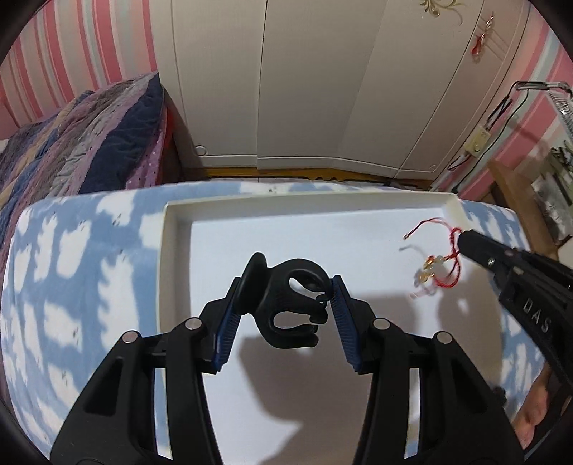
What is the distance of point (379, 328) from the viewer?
68 mm

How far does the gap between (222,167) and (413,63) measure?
1.022m

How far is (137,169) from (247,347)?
64.4cm

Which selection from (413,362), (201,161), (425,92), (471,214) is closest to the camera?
(413,362)

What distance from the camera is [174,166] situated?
0.926 m

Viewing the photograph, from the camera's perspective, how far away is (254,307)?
0.310ft

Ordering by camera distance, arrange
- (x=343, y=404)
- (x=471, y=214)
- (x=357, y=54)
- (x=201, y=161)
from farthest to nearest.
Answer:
(x=201, y=161), (x=357, y=54), (x=471, y=214), (x=343, y=404)

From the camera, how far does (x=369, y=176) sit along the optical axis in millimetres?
1201

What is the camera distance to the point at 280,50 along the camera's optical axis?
0.580m

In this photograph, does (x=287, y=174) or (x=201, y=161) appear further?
(x=287, y=174)

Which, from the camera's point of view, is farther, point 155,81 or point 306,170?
point 306,170

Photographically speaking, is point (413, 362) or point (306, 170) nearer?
point (413, 362)

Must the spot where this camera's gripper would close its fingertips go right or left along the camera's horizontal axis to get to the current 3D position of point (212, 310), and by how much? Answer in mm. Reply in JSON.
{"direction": "left", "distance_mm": 30}

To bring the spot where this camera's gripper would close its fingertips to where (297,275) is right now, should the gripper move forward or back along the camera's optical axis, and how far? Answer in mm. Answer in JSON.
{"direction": "back", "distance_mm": 25}

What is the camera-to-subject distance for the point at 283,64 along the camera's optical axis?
2.078ft

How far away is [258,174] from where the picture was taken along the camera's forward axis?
114.3 cm

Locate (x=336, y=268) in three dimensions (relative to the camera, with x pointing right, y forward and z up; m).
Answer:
(0.045, 0.195, -0.035)

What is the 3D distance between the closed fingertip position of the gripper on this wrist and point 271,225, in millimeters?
84

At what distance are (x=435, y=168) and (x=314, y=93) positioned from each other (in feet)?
2.978

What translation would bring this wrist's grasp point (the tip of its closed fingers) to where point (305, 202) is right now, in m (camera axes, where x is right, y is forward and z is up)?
(0.017, 0.067, 0.059)

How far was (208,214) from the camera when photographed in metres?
0.187

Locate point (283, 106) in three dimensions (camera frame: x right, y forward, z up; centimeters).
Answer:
(-1.4, 80.1, 49.9)

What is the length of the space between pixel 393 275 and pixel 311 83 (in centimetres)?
79.2

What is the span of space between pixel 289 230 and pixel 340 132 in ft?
2.923

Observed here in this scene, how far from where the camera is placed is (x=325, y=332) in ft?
0.549

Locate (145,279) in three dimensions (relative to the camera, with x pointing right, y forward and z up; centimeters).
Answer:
(-12.5, 16.4, -4.5)

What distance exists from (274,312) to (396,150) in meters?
1.169
